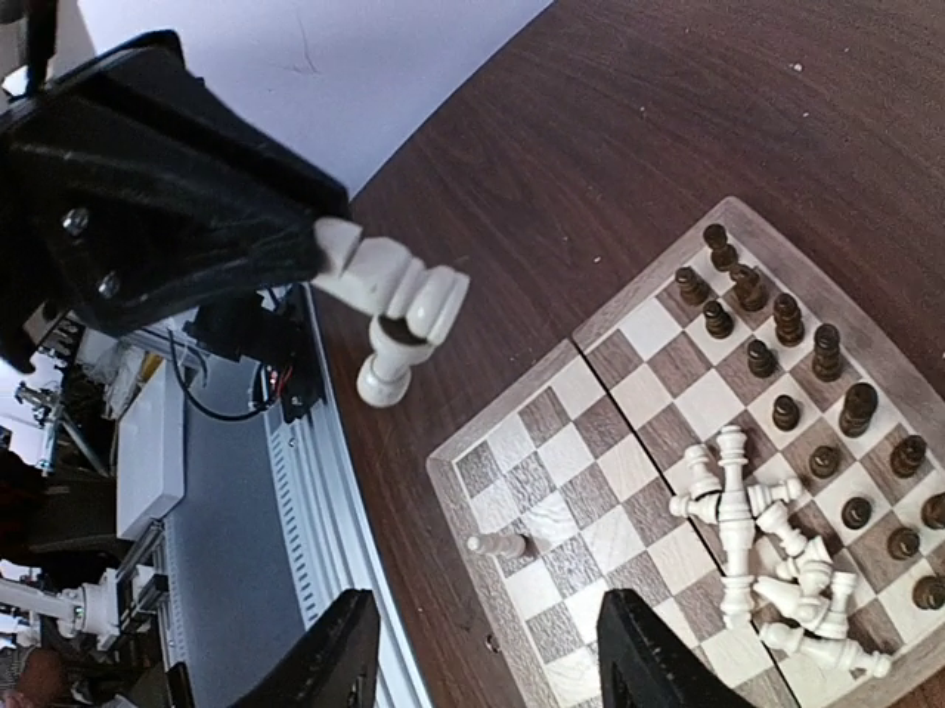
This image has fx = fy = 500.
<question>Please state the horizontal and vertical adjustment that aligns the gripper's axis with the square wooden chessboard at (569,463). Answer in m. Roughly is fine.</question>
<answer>Go 0.05 m right and 0.09 m down.</answer>
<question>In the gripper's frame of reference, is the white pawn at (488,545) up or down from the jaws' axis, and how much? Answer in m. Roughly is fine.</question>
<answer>Go 0.12 m down.</answer>
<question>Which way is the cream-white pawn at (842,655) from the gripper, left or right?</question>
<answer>My answer: right.</answer>
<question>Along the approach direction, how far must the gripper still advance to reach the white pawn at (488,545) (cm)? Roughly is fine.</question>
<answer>About 14 cm along the axis.</answer>
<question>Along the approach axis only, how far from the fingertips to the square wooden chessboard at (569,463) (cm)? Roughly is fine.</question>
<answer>It's 18 cm.</answer>
